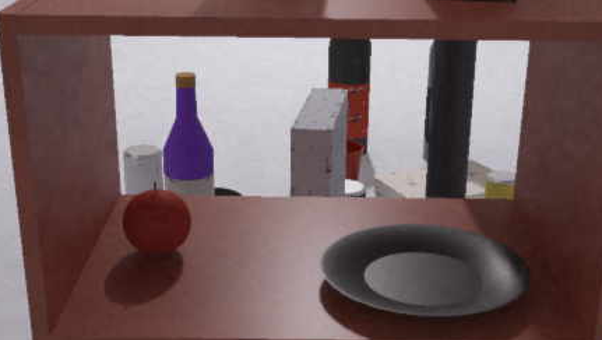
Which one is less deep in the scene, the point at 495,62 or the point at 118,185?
The nearer one is the point at 118,185.
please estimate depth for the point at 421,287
Looks like 794 millimetres.
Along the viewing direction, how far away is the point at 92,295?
Its depth is about 782 millimetres.
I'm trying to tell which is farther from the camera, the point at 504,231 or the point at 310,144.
My answer is the point at 310,144.
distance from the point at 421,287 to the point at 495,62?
Close to 2064 millimetres.
